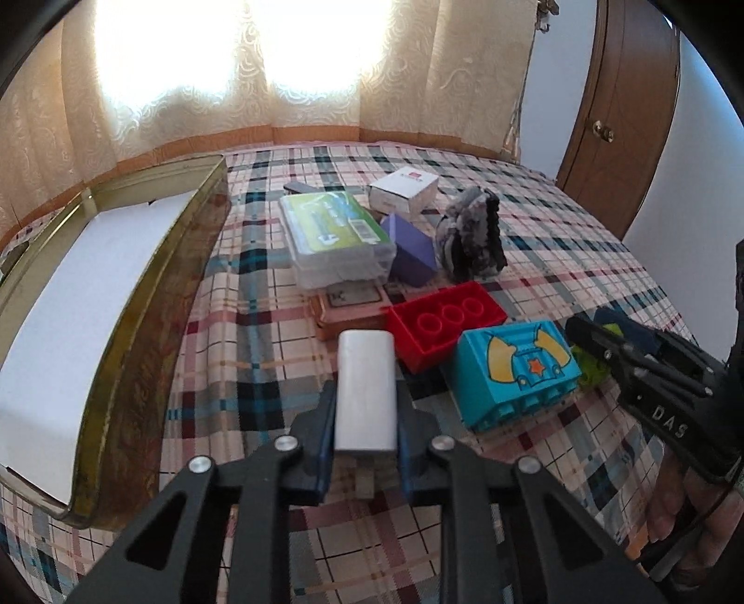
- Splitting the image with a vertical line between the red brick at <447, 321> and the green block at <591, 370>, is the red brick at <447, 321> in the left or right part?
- Left
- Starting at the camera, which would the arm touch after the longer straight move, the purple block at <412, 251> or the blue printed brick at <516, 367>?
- The purple block
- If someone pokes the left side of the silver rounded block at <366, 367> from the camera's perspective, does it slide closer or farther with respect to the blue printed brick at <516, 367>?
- Closer
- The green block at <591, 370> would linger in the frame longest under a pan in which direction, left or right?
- Right
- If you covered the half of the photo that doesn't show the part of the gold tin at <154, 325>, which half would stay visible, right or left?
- Left
